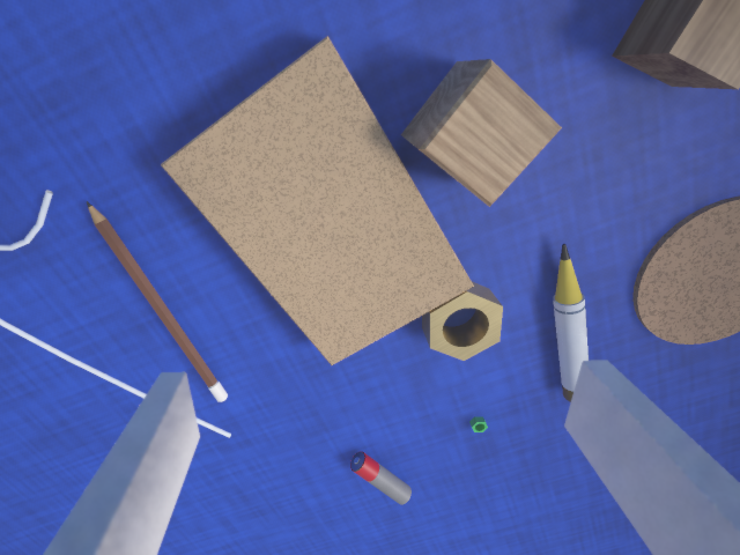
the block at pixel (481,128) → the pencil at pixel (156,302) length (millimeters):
181
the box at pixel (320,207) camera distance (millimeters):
189
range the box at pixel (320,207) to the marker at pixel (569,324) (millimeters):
154
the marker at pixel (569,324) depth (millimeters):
241
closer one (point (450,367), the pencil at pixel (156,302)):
pencil at pixel (156,302)
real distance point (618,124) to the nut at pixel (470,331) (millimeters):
126
